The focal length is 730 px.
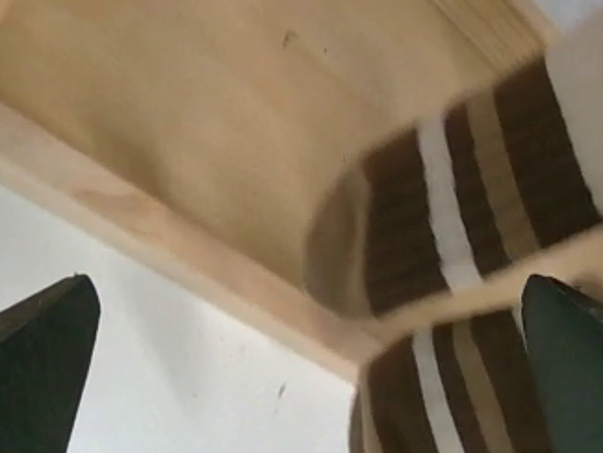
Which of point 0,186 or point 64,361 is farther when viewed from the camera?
point 0,186

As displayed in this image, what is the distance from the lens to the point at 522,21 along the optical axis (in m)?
0.444

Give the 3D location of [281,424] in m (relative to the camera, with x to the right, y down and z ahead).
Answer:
(-0.010, 0.102, 0.380)

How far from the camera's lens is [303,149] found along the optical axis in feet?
1.263

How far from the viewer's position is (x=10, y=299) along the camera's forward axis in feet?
0.993

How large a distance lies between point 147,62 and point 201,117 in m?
0.036

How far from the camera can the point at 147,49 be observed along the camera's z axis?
1.106ft

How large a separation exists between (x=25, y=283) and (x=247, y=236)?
0.355 ft

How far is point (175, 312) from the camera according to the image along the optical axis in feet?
1.134

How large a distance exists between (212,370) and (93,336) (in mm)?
209

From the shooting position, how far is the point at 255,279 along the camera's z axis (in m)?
0.331

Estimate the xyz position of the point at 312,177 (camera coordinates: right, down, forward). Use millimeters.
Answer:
(6, -26, 387)

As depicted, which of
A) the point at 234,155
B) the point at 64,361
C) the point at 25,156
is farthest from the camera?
the point at 234,155

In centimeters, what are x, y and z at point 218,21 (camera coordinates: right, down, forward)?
(-4.1, -10.1, 35.8)

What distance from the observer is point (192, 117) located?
350mm

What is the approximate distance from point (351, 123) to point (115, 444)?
0.671 feet

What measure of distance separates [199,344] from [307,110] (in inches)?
5.25

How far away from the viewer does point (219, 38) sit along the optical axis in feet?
1.177

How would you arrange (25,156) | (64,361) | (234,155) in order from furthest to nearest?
1. (234,155)
2. (25,156)
3. (64,361)

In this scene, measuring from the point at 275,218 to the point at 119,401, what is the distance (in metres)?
0.117

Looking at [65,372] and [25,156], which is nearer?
[65,372]

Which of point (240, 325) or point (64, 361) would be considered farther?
point (240, 325)

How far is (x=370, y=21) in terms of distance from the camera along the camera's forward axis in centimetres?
41.4
